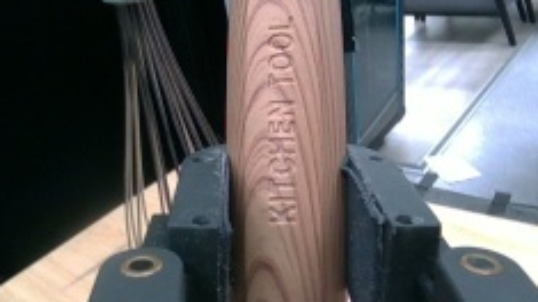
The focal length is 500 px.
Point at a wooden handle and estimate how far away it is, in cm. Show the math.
Pixel: (285, 92)
Opposite edges: (232, 164), (339, 164)
Span in the image = 339 − 232 = 107 px
Real span ≈ 2.1 cm
Depth = focal length × real span / span in the image = 500 × 2.1 / 107 = 9.8 cm
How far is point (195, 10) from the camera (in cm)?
146.4
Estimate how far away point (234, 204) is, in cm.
9.7
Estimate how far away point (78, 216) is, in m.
1.34
